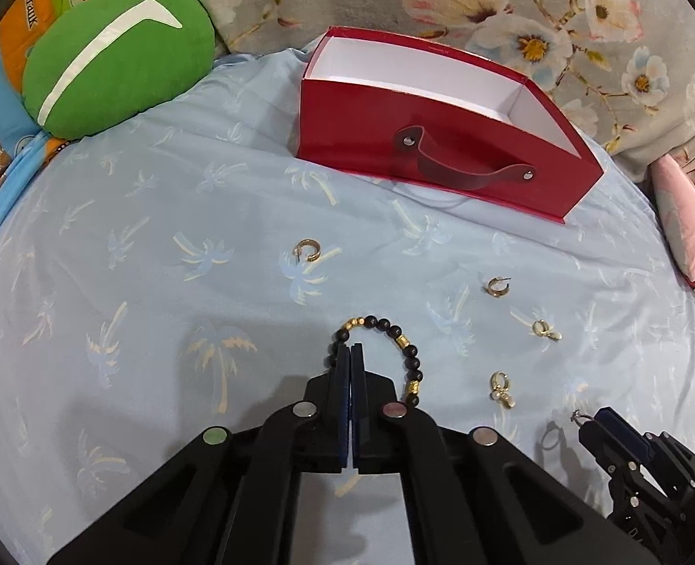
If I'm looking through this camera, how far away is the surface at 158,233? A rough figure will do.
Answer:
19 cm
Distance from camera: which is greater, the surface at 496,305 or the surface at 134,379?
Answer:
the surface at 496,305
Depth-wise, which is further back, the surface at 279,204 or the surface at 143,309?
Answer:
the surface at 279,204
